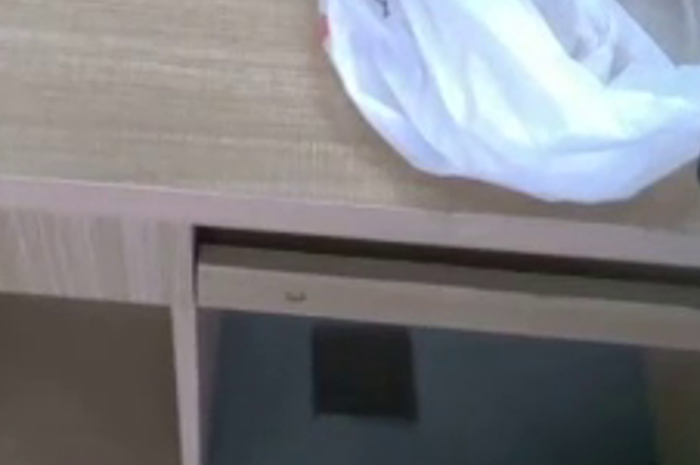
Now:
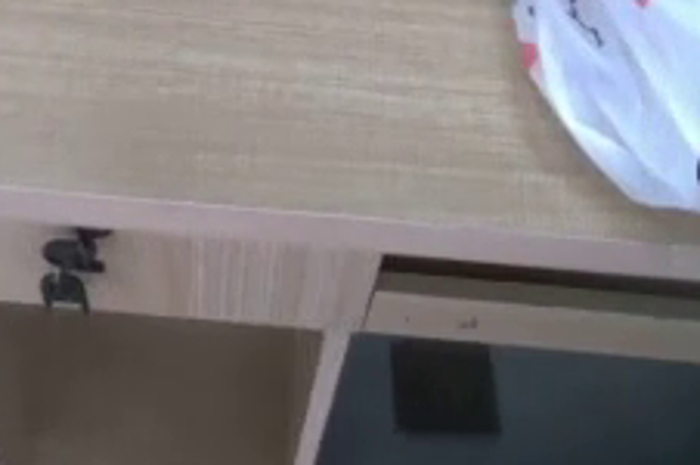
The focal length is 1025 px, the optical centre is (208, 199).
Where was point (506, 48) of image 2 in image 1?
[309, 21]
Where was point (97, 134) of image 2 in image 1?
out of view
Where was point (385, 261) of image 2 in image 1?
[198, 233]
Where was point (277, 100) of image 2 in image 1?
[80, 74]
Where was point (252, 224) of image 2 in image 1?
[45, 194]
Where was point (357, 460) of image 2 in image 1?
[272, 445]
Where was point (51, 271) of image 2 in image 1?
out of view
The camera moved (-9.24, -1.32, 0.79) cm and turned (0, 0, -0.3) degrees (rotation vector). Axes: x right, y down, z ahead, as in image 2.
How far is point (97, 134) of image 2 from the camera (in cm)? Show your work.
Same point in image 1: out of view, so can't triangulate
Estimated depth ≈ 46.3 cm
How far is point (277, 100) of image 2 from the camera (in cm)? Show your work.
Same point in image 1: (80, 74)
Lens distortion: small
With the camera's turn undone = (80, 74) rotated by (0, 0, 0.3) degrees = (81, 73)
Parallax in x = 81 − 277 = -196 px
Pixels from centre = 81 − 208 = -127 px
Depth = (focal length × move right − pixels from centre × move ahead) / parallax = (1025 × (-9.24) − (-127) × 0.79) / (-196) = (-9471 − (-100.33)) / (-196) = -9370.67 / (-196) = 47.8 cm
